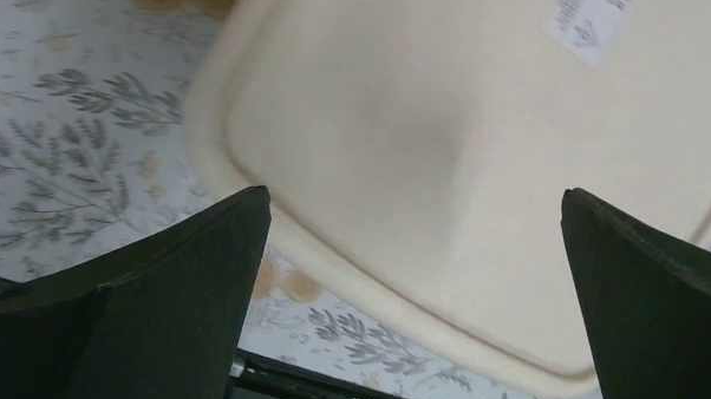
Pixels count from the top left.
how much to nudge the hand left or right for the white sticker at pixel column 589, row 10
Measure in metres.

right: 0.075 m

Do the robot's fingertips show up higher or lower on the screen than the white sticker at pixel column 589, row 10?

lower

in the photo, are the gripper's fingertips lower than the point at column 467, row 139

yes

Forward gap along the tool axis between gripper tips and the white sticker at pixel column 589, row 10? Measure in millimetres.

105 mm

